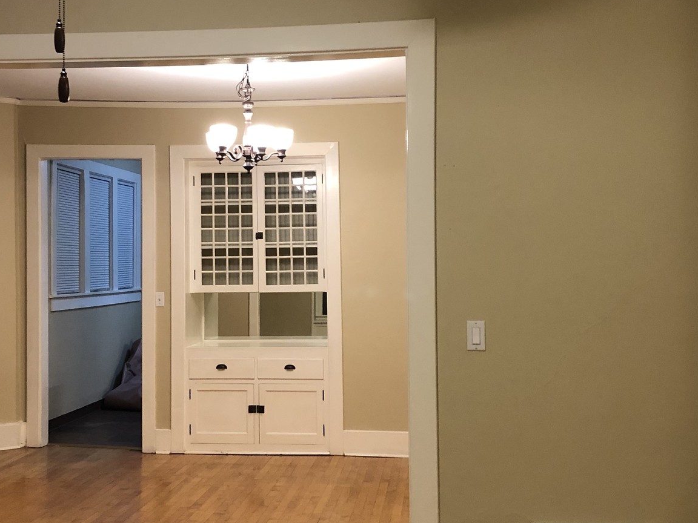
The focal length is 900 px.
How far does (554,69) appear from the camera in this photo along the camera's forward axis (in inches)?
129

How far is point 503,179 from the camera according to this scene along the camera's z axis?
3.31m

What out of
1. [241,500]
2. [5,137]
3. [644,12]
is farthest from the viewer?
[5,137]

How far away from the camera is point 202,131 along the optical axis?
6594 mm

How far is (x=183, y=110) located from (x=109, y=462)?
2557mm

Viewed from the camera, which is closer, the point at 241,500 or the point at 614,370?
the point at 614,370

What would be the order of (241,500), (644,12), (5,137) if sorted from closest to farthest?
1. (644,12)
2. (241,500)
3. (5,137)

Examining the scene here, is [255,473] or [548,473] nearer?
[548,473]

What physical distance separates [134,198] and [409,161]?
269 inches

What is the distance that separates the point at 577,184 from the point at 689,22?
700 mm

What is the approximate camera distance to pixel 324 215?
6.58m

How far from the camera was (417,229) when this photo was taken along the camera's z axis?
333 centimetres

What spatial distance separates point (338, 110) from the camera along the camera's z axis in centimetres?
653

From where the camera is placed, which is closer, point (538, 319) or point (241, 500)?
point (538, 319)

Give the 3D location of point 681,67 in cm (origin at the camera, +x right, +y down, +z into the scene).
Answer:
(119, -70, 323)

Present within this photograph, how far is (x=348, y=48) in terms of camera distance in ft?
11.1

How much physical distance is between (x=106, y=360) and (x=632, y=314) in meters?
6.34

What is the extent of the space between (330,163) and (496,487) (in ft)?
11.9

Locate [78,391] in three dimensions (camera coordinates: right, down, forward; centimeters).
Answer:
(-241, 116, 803)

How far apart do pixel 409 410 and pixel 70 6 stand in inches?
79.9

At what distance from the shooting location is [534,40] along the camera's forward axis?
10.8ft

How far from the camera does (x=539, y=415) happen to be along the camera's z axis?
3.30 metres

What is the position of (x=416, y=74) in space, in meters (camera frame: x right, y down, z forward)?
(0.25, -0.70, 3.33)
